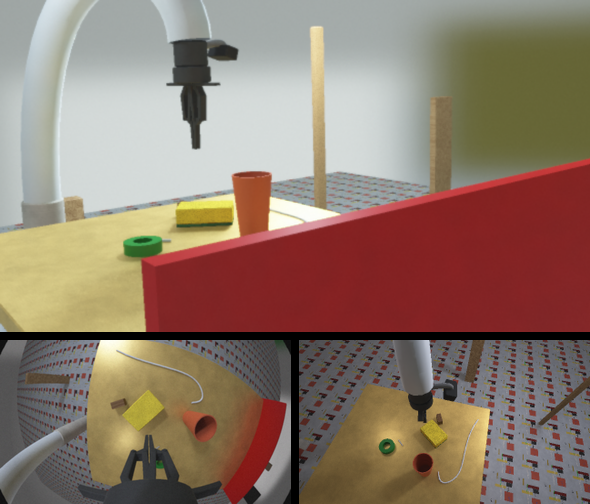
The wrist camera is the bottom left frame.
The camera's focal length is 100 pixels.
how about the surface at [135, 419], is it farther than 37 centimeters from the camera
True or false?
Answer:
False
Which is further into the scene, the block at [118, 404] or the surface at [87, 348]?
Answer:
The surface at [87, 348] lies farther out.
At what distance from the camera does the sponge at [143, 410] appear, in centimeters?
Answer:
I'd estimate 28.4 centimeters.
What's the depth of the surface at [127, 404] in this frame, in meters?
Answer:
The depth is 0.316 meters.
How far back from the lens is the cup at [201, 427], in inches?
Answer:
Roughly 10.6 inches.
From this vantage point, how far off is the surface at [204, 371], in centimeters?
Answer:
27.4 centimeters, roughly.
